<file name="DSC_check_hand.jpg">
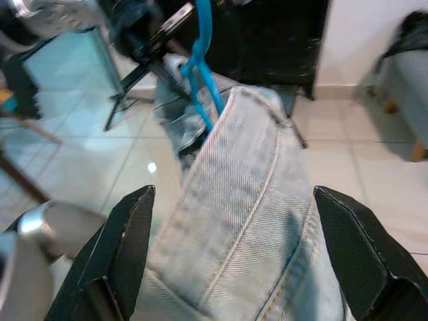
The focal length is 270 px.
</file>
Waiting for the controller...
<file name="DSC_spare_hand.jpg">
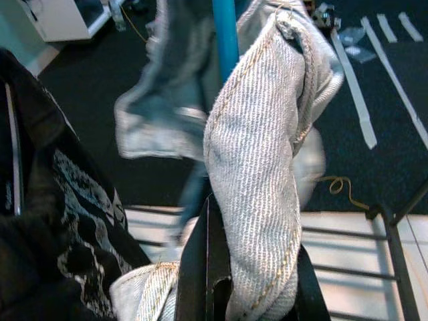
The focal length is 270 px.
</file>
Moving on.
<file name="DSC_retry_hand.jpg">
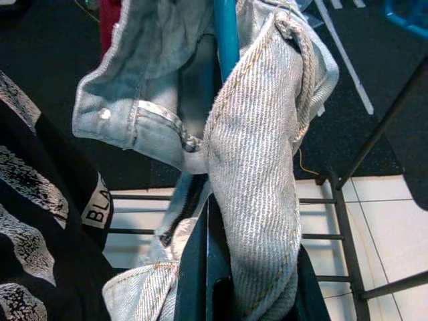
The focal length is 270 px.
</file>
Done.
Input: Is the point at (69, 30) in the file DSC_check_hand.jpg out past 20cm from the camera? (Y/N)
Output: Y
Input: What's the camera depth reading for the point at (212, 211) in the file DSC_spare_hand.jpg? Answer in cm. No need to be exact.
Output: Roughly 8cm.
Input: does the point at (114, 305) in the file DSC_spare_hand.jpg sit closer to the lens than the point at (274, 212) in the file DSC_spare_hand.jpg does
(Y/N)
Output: N
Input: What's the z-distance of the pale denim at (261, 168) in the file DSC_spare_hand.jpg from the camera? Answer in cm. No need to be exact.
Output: 6cm from the camera.
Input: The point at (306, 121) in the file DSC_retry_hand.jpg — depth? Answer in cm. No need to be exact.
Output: 11cm, roughly.
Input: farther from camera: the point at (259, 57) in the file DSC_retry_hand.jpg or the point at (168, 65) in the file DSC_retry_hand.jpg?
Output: Probably the point at (168, 65) in the file DSC_retry_hand.jpg.
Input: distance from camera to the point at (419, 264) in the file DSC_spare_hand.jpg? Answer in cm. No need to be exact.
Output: Maybe 81cm.
